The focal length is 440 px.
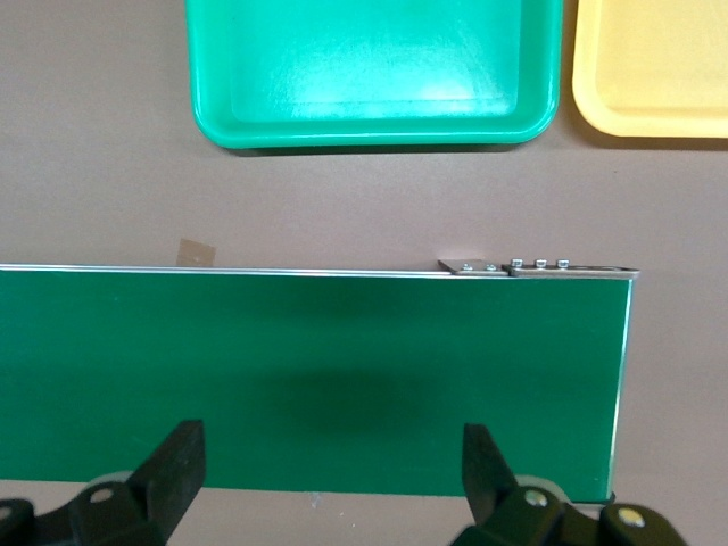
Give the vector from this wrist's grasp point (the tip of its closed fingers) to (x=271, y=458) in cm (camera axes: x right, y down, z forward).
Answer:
(-5.3, 6.3, 12.9)

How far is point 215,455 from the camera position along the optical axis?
29.5 cm

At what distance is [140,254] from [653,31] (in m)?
0.413

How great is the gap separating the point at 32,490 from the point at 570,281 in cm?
47.4

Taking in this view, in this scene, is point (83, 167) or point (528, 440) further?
point (83, 167)

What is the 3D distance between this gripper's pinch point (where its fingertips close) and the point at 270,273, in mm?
135

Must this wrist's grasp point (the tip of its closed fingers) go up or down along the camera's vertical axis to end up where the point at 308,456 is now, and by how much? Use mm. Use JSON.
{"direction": "down", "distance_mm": 61}

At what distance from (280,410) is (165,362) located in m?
0.081

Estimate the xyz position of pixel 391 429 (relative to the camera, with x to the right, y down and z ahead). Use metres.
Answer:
(0.016, 0.101, 0.286)

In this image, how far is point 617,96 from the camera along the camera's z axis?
0.313 m

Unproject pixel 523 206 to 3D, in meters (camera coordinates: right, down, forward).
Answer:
(0.117, -0.051, 0.329)

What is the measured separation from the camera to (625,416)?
1.147ft

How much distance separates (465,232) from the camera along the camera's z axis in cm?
33.4

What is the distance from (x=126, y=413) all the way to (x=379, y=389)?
171mm

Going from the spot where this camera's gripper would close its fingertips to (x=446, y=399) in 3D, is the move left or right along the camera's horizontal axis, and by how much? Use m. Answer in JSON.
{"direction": "right", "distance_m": 0.062}

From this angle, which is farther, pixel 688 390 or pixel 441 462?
pixel 688 390

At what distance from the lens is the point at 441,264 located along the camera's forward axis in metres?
0.333

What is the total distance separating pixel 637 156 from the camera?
319 mm

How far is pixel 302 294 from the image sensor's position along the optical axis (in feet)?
0.901

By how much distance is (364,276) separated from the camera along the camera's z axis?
10.66 inches

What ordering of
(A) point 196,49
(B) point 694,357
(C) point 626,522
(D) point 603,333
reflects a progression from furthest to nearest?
(B) point 694,357 > (A) point 196,49 > (D) point 603,333 > (C) point 626,522

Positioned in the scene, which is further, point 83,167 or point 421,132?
point 83,167

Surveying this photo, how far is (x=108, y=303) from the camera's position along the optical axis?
0.281m

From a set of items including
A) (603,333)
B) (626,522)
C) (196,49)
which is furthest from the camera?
(196,49)

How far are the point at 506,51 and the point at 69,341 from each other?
0.359 m

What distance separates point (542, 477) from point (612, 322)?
11.2cm

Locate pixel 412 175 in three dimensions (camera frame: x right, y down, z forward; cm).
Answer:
(3.4, -7.4, 33.0)
